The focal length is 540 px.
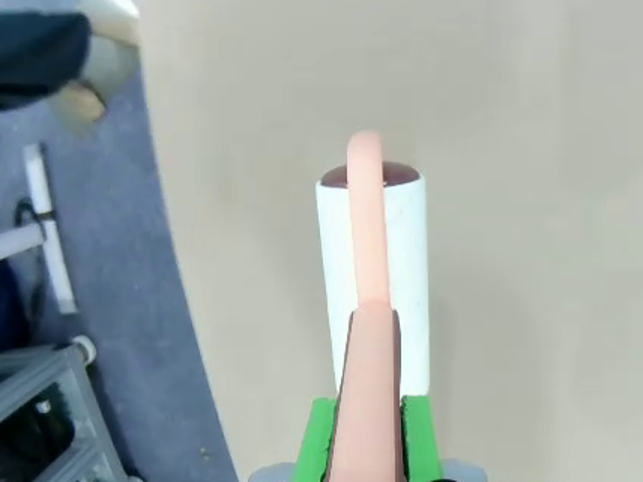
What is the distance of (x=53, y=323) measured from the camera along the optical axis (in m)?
1.550

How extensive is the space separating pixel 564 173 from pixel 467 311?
4.84 inches

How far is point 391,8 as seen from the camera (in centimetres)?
35.9

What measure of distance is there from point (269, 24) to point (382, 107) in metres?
0.104

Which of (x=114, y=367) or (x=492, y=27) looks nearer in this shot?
(x=492, y=27)

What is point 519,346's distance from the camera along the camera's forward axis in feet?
1.266

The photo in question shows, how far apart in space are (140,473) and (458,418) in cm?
150.1

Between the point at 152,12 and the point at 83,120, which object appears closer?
the point at 152,12

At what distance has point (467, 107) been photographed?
36.2cm

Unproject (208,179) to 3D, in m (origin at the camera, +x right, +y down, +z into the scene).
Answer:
(-0.087, -0.048, 0.412)

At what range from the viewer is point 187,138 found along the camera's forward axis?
410 millimetres

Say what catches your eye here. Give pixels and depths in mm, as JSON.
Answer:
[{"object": "lint roller", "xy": [371, 278], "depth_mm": 183}]

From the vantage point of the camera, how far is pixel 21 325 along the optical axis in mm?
1561

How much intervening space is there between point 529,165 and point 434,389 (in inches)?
7.25

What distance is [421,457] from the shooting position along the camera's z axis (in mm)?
116

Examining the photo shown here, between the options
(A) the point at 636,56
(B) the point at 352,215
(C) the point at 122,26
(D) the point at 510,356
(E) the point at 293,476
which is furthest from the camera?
(C) the point at 122,26

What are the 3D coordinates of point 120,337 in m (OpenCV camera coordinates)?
(-0.586, 0.270, 1.498)

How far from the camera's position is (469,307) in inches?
15.29
